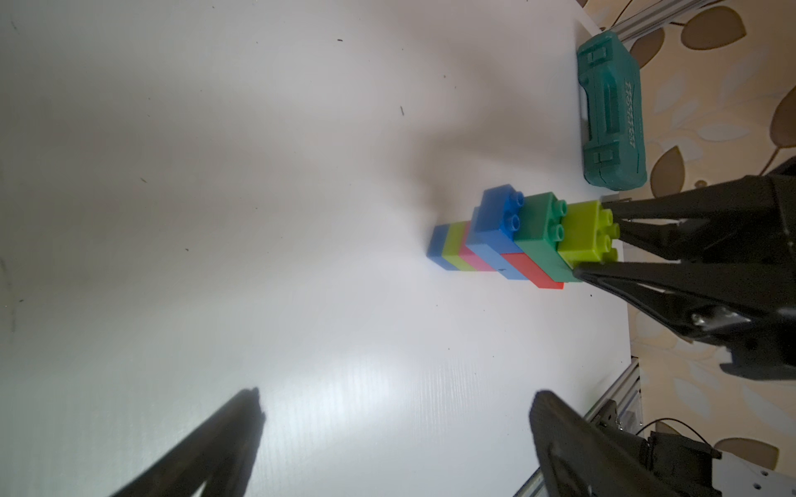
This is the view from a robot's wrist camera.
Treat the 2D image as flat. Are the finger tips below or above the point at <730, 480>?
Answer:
The finger tips appear above the point at <730, 480> in the 2D image.
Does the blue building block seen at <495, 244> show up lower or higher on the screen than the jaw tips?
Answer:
The blue building block seen at <495, 244> is higher in the camera image.
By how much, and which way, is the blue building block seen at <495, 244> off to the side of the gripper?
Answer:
7 cm to the right, approximately.
